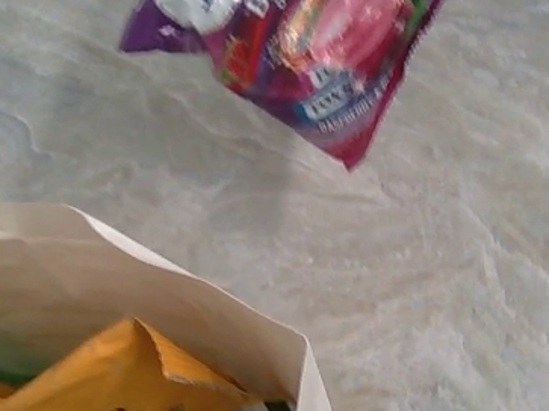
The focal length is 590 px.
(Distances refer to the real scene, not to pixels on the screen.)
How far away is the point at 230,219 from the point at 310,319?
0.309 ft

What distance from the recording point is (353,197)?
1.368 ft

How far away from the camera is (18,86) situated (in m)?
0.512

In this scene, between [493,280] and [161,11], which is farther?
[493,280]

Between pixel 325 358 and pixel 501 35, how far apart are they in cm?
29.2

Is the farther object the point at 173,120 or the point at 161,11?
the point at 173,120

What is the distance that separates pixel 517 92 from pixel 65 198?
34.6cm

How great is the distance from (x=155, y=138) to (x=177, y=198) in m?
0.060

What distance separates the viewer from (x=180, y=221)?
425 millimetres

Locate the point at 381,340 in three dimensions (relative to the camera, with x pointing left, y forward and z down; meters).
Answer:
(-0.067, 0.363, 0.084)

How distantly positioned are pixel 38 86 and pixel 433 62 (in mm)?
325

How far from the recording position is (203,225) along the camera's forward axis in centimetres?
42.1

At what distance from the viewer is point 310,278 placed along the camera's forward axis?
0.390 metres

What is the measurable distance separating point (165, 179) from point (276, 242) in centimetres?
10.1

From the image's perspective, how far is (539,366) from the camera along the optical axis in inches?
13.51

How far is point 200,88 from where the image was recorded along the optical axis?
485 mm

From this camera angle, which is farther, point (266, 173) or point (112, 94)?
point (112, 94)

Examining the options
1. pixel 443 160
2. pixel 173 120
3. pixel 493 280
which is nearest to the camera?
pixel 493 280

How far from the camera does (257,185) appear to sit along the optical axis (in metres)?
0.432

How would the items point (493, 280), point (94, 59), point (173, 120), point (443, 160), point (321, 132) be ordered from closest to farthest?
point (321, 132), point (493, 280), point (443, 160), point (173, 120), point (94, 59)

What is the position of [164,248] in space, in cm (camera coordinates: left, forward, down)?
(7.7, 41.6, 3.1)

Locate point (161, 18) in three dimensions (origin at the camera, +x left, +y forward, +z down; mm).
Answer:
(51, 273, -83)

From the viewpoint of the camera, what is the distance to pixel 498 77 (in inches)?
17.78
